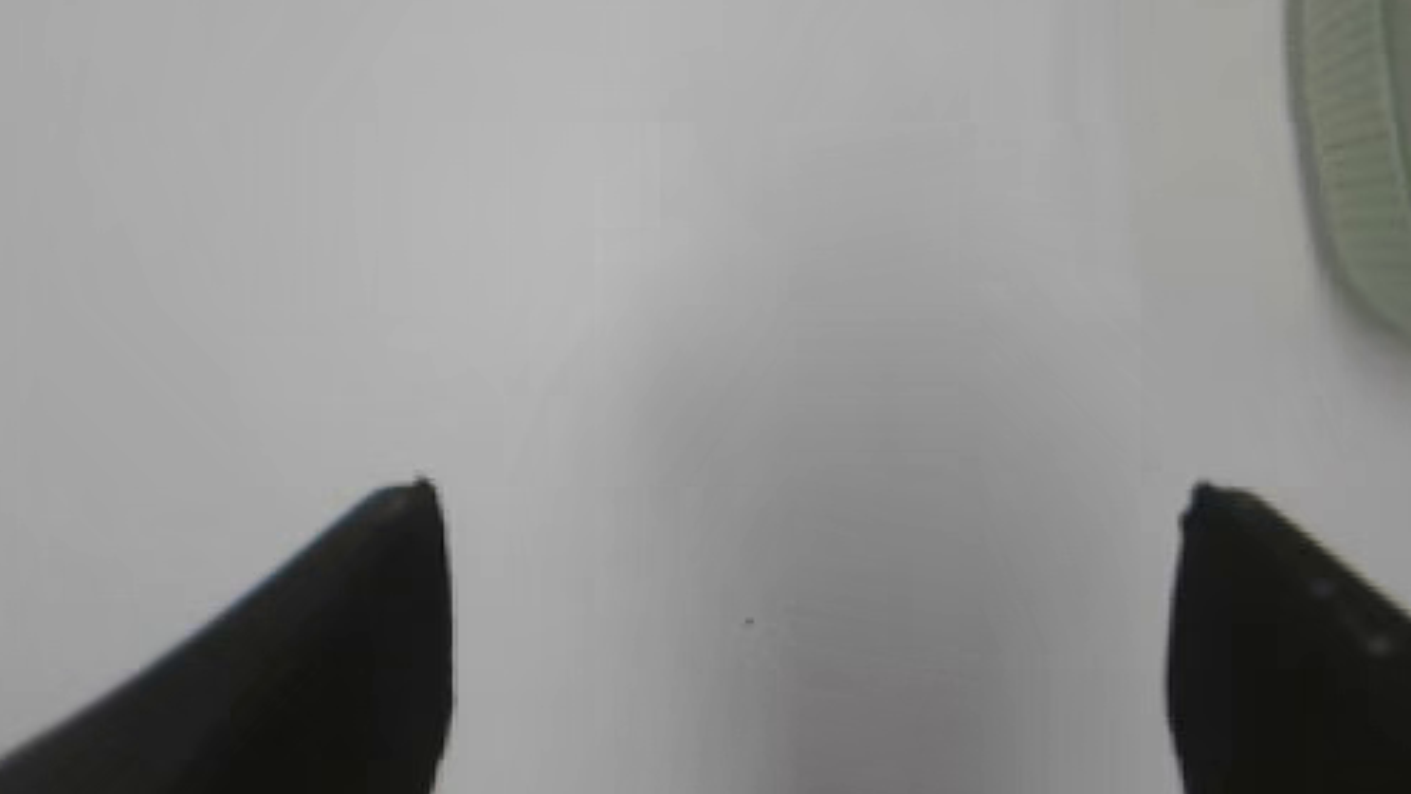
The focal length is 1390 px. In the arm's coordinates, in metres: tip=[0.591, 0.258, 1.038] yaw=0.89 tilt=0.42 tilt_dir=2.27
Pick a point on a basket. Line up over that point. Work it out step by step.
Basket: at (1389, 120)
Where the gripper would land: (715, 385)
Error right in the image ≈ 0.157 m
Error up in the image ≈ 0.068 m
Image right, in the arm's axes = (cos(yaw), sin(yaw)) = (cos(0.89), sin(0.89)) = (0.629, 0.777)
Image up, in the arm's axes = (-sin(yaw), cos(yaw)) = (-0.777, 0.629)
Move = error right × image right + error up × image up = 0.157 × (0.629, 0.777) + 0.068 × (-0.777, 0.629) = (0.046, 0.165) m
New position = tip + move = (0.591, 0.258) + (0.046, 0.165) = (0.637, 0.423) m
Distance to move = √(0.046² + 0.165²) = 0.171 m
Already lined up (within 0.02 m)? 0.171 ≥ 0.02, so no
